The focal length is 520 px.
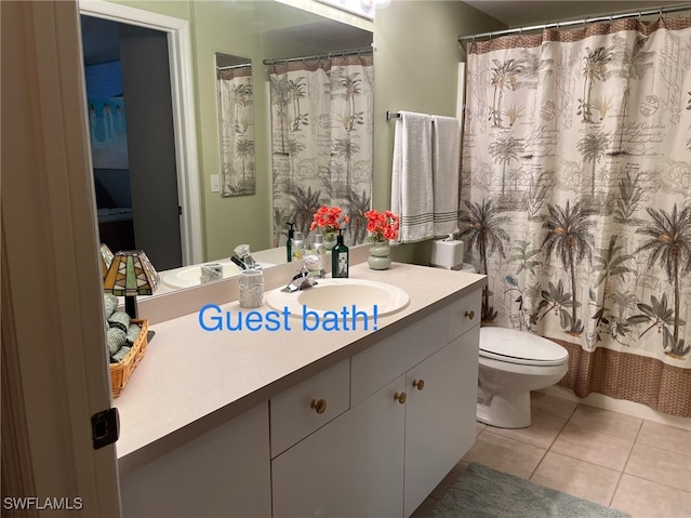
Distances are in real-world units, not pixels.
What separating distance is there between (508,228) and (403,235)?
750 millimetres

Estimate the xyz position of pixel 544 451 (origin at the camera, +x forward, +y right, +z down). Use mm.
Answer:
(2413, 927, 897)

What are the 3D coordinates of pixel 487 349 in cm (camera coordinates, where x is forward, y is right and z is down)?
(248, 68, 44)

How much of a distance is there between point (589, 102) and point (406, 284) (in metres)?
1.41

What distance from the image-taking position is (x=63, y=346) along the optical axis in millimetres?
607

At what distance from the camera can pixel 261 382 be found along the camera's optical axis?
111 cm

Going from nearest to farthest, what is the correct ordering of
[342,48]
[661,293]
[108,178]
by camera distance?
[108,178] < [342,48] < [661,293]

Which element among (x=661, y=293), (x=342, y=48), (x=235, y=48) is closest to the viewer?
(x=235, y=48)

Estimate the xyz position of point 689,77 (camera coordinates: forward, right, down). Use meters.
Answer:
(2.33, 1.55, -0.82)

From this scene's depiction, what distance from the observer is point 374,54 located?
2.29 metres

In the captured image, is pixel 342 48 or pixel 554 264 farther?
pixel 554 264

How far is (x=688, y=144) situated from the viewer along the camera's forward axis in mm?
2367

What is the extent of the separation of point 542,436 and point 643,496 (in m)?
0.52

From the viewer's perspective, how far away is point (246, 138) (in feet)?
5.89

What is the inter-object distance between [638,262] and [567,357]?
0.61m

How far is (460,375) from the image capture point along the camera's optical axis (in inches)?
79.4

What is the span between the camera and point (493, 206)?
289cm

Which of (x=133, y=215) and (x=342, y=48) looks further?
(x=342, y=48)

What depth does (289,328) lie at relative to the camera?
148cm

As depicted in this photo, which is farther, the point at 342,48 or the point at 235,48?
the point at 342,48

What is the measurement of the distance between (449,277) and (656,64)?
143cm

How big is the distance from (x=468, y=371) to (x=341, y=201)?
89 centimetres

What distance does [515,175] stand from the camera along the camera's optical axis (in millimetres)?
2800
